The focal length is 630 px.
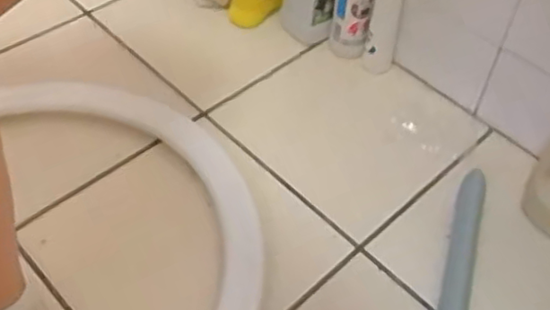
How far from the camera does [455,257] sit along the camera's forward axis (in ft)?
2.408

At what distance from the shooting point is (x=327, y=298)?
2.441ft

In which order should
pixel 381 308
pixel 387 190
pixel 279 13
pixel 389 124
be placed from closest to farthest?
pixel 381 308 → pixel 387 190 → pixel 389 124 → pixel 279 13

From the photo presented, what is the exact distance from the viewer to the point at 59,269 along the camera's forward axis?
765 mm

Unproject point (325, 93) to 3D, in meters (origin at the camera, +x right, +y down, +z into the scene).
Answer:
(0.079, -0.096, 0.973)

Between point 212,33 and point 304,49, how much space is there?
0.181 m

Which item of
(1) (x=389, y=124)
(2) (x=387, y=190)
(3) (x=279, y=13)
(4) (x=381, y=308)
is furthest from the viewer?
(3) (x=279, y=13)

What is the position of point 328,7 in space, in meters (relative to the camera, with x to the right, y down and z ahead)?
(0.083, -0.227, 0.954)

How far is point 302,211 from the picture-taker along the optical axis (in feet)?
2.670

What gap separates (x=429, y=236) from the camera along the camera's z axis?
822 millimetres

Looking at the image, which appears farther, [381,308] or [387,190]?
[387,190]

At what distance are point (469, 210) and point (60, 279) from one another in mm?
499

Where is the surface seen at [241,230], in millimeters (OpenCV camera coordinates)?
(-40, 90, 760)

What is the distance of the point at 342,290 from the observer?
74.9cm

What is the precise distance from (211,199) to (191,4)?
0.451 m

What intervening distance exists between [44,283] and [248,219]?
0.245 meters

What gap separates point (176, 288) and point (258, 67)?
441 millimetres

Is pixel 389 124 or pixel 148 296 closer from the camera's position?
pixel 148 296

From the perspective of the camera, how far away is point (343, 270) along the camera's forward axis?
2.497ft

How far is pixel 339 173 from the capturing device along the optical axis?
2.793ft

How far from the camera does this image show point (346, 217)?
0.798 meters

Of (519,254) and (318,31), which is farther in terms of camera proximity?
(318,31)

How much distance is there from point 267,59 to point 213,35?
12.0 centimetres
